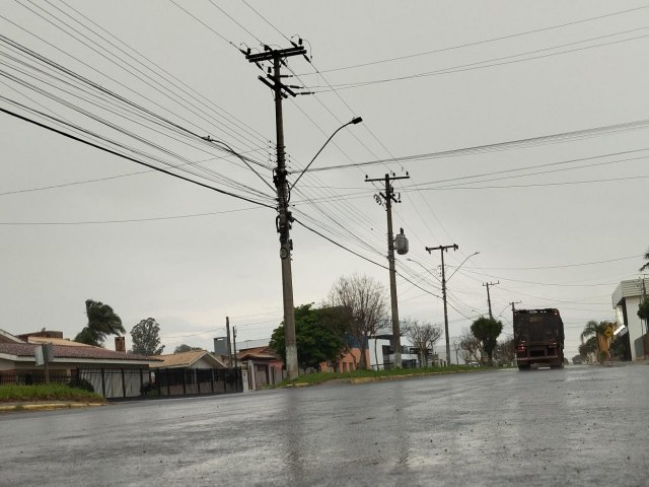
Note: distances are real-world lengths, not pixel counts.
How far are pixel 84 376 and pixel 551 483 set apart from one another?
40366 mm

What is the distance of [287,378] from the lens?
32.2m

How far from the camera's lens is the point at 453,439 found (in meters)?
7.29

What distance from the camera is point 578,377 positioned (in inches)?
836

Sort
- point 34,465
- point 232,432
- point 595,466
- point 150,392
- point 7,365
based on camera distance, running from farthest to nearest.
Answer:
point 150,392
point 7,365
point 232,432
point 34,465
point 595,466

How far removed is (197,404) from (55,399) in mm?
9824

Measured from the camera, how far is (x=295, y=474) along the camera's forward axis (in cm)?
569

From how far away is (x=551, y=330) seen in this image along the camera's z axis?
1785 inches

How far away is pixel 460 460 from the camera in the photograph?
5.90m

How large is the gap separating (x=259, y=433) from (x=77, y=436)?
2.55 m

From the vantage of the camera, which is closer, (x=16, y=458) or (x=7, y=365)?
(x=16, y=458)

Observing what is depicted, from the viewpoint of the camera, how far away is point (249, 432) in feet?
30.5

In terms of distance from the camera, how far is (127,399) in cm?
4266

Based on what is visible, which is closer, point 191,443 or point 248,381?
point 191,443

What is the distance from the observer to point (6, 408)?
22641mm

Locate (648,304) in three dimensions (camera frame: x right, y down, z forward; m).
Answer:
(23.01, 4.36, 56.25)

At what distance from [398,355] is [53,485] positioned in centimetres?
4084

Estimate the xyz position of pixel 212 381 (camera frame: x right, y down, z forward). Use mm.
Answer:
(-7652, 9452, 54094)

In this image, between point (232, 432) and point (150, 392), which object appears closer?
point (232, 432)

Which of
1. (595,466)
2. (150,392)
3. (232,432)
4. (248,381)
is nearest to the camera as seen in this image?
(595,466)

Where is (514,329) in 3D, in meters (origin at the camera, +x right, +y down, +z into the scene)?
(10.96, 4.94, 45.66)

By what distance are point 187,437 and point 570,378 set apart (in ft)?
47.2

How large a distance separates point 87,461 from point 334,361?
70754mm
